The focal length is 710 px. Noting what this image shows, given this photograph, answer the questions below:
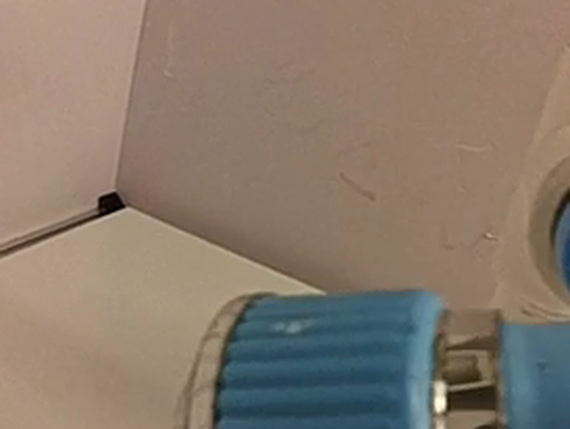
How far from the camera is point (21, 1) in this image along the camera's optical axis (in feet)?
2.06

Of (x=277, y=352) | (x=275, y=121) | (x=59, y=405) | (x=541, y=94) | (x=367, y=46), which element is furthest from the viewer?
(x=275, y=121)

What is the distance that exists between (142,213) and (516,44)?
486 millimetres

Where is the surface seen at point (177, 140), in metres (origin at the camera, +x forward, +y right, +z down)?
(0.820, -0.125, -0.086)

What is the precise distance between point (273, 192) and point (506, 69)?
0.28 metres

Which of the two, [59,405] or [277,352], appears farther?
[59,405]

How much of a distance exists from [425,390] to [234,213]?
0.74 m

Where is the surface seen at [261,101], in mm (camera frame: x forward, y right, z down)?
(760, -26, -122)

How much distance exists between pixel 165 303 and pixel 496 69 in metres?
0.38

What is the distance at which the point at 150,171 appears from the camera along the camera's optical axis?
2.778ft

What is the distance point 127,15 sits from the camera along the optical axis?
77.5cm

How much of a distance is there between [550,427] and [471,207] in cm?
63.2

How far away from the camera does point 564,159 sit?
132 mm

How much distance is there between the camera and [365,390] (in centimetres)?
7.2

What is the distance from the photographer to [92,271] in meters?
0.68

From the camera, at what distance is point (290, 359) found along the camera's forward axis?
0.08 meters

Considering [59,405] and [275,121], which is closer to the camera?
[59,405]

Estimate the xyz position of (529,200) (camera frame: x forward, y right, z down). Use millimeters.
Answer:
(141, 51, -3)

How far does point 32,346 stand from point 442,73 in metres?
0.45

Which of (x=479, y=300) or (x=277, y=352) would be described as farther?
(x=479, y=300)

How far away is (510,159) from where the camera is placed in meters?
0.65

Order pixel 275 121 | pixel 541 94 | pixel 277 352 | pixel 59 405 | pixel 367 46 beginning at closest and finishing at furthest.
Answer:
pixel 277 352, pixel 59 405, pixel 541 94, pixel 367 46, pixel 275 121

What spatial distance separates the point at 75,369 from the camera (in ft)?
1.75
